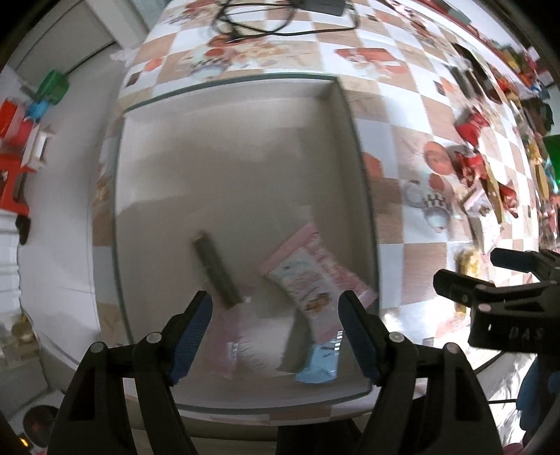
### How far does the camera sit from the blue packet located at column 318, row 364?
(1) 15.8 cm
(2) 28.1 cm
1

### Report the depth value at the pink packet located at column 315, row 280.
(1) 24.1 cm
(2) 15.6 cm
2

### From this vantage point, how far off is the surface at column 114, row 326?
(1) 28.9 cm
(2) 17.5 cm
2

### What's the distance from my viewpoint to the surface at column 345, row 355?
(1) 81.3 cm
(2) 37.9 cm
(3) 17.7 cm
3

